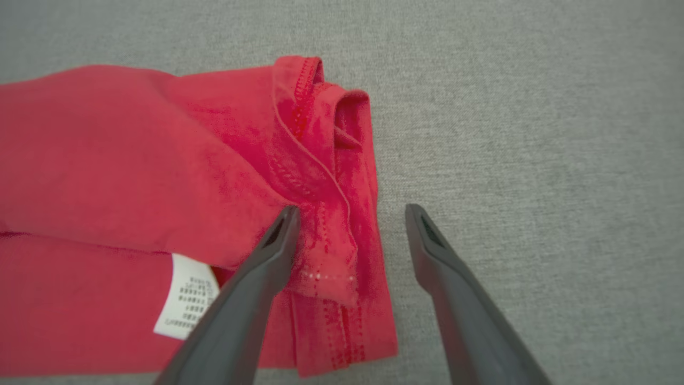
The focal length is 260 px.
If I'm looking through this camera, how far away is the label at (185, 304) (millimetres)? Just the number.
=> 99
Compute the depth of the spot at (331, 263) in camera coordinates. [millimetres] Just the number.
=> 95
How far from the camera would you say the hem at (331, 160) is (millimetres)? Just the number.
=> 104
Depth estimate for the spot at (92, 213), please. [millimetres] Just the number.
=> 102
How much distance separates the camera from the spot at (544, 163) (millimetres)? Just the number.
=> 115
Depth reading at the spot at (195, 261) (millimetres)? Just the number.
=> 102
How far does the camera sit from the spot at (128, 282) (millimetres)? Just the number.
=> 106
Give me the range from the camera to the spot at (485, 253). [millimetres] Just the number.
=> 104
